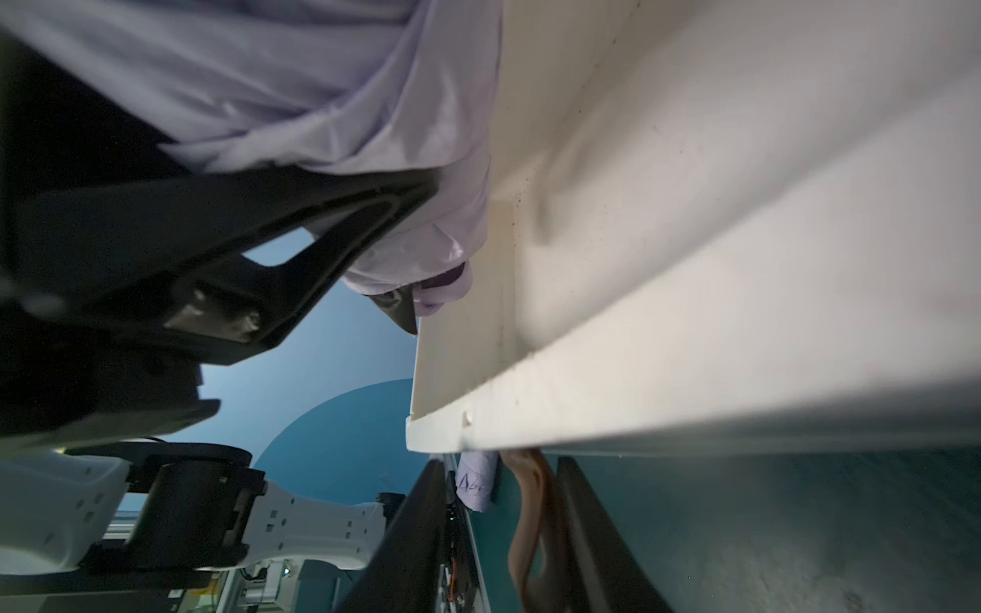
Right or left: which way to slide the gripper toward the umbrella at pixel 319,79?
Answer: Left.
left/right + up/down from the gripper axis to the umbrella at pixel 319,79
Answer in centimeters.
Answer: 3.1 centimeters left; 9.2 centimeters up.
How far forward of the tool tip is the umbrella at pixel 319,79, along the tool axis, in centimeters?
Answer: 0.7 centimeters.
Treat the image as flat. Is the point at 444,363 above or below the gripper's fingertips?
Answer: Above.
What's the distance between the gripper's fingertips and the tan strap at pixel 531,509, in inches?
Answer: 0.6 inches.
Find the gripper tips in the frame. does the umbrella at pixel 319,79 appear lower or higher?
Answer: Higher.
